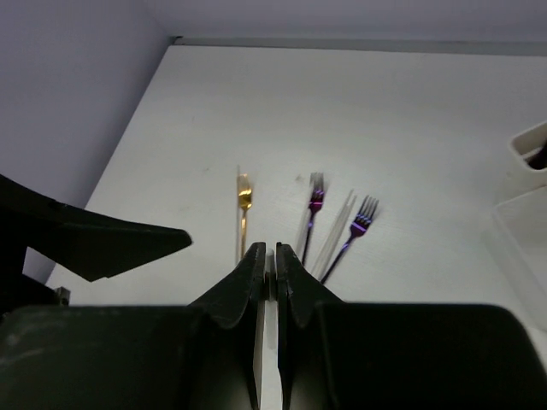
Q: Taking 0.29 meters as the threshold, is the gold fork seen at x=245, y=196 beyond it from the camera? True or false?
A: true
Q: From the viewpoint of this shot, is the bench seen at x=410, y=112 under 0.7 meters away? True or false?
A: true
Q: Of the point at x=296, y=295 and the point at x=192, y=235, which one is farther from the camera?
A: point at x=192, y=235
